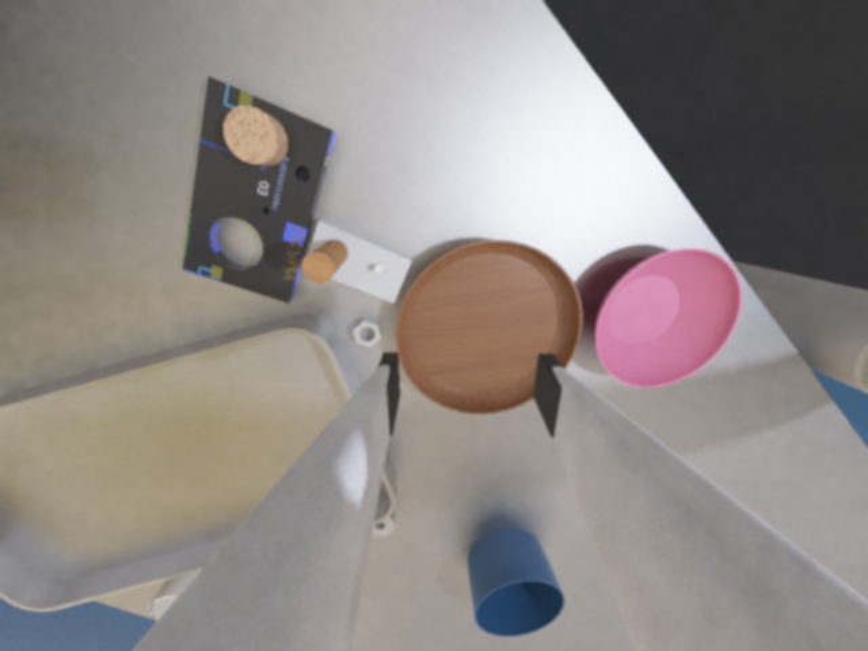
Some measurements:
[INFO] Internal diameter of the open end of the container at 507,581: 0.09m
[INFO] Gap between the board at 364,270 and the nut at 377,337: 0.02m
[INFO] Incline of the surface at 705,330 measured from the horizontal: 49 degrees
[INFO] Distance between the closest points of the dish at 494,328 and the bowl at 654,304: 0.01m
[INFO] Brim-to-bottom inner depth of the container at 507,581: 0.05m
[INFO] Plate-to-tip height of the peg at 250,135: 0.02m
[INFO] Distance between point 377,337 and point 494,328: 0.09m
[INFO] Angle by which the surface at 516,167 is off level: 0 degrees
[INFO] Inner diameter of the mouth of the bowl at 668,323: 0.11m
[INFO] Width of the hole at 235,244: 0.03m
